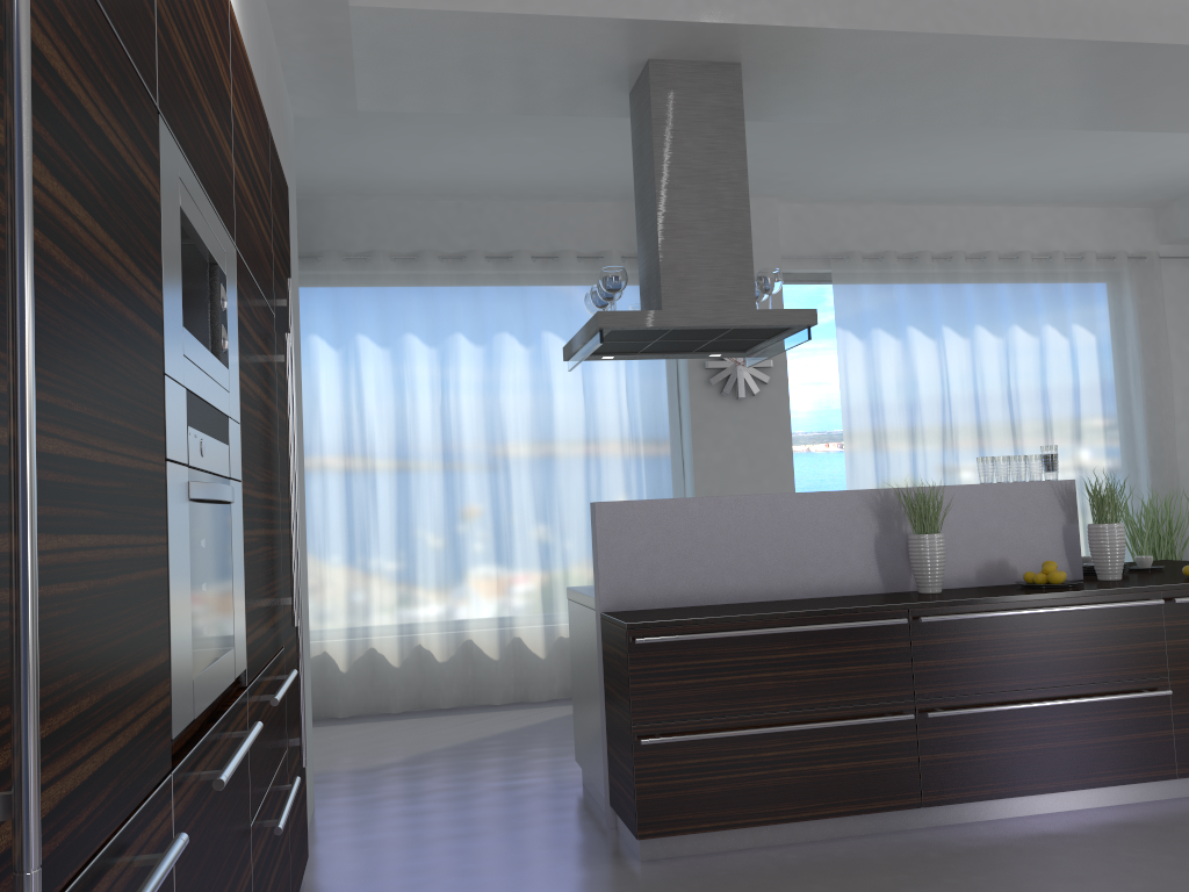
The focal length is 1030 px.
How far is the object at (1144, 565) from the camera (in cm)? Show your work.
Edge pixels: (1125, 563), (1164, 563)
Real size ≈ 19.0 cm
Apparent size = 1164 - 1125 = 39 px
Distance = focal length · real size / apparent size = 1030 · 19.0 / 39 = 501.8 cm
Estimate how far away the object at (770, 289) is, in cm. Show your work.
Edge pixels: (759, 272), (759, 308)
Real size ≈ 16.3 cm
Apparent size = 308 - 272 = 36 px
Distance = focal length · real size / apparent size = 1030 · 16.3 / 36 = 466.4 cm
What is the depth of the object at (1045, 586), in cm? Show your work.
Edge pixels: (1013, 583), (1084, 584)
Real size ≈ 29.6 cm
Apparent size = √((1084 - 1013)² + (584 - 583)²) = 71 px
Distance = focal length · real size / apparent size = 1030 · 29.6 / 71 = 429.4 cm
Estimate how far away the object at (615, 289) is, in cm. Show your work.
Edge pixels: (613, 265), (613, 308)
Real size ≈ 18.9 cm
Apparent size = 308 - 265 = 43 px
Distance = focal length · real size / apparent size = 1030 · 18.9 / 43 = 452.7 cm
